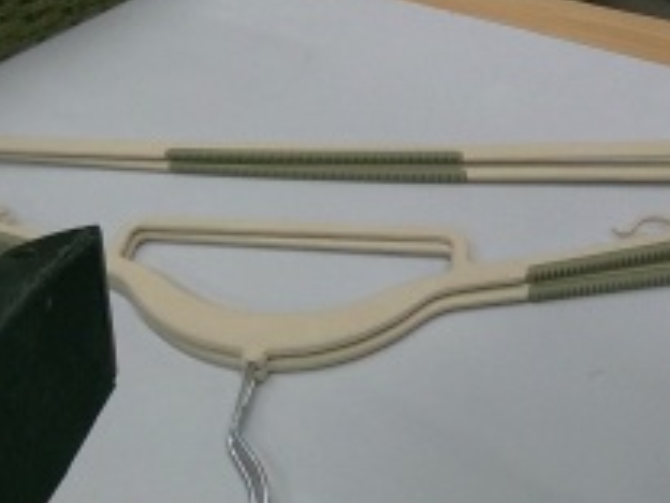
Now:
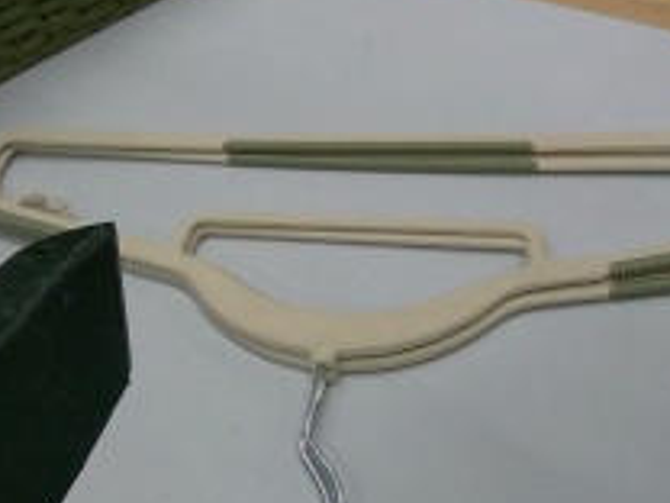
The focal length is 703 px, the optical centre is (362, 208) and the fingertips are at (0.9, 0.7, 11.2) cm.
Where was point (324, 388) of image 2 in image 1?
[253, 385]
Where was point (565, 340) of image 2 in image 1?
[486, 338]
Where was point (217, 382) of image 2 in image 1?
[150, 381]
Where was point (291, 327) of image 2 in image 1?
[224, 328]
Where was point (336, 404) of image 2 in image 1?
[265, 401]
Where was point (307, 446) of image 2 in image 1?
[235, 441]
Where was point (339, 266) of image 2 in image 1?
[273, 269]
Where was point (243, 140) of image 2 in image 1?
[184, 148]
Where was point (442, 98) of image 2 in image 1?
[379, 109]
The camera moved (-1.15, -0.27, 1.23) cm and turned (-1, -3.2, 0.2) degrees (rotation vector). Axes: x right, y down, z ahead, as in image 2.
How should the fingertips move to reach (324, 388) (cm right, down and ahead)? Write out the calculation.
In image 1: (253, 385)
Lens distortion: small
With the camera's turn undone = (253, 385) rotated by (1, 3.2, -0.2) degrees = (294, 371)
Parallax in x = 294 - 324 = -30 px
Pixels from centre = 294 - 362 = -68 px
Depth = (focal length * move right - pixels from centre * move ahead) / parallax = (703 * (-1.15) - (-68) * 1.23) / (-30) = (-808.45 - (-83.64)) / (-30) = -724.81 / (-30) = 24.2 cm
Right of the camera = (x - centre x) * depth / focal length = (324 - 362) * 24.2 / 703 = -1.3 cm
Down from the camera = (y - centre y) * depth / focal length = (388 - 208) * 24.2 / 703 = 6.2 cm
From the fingertips = (right, down, depth) - fingertips = (-1.3, 6.2, 24.2) - (0.9, 0.7, 11.2) = (-2.2, 5.5, 13.0) cm
Between the fingers? no
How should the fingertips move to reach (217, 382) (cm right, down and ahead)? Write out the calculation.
In image 1: (150, 381)
Lens distortion: small
With the camera's turn undone = (150, 381) rotated by (1, 3.2, -0.2) degrees = (194, 366)
Parallax in x = 194 - 217 = -23 px
Pixels from centre = 194 - 362 = -168 px
Depth = (focal length * move right - pixels from centre * move ahead) / parallax = (703 * (-1.15) - (-168) * 1.23) / (-23) = (-808.45 - (-206.64)) / (-23) = -601.81 / (-23) = 26.2 cm
Right of the camera = (x - centre x) * depth / focal length = (217 - 362) * 26.2 / 703 = -5.4 cm
Down from the camera = (y - centre y) * depth / focal length = (382 - 208) * 26.2 / 703 = 6.5 cm
From the fingertips = (right, down, depth) - fingertips = (-5.4, 6.5, 26.2) - (0.9, 0.7, 11.2) = (-6.3, 5.8, 15.0) cm
Between the fingers? no
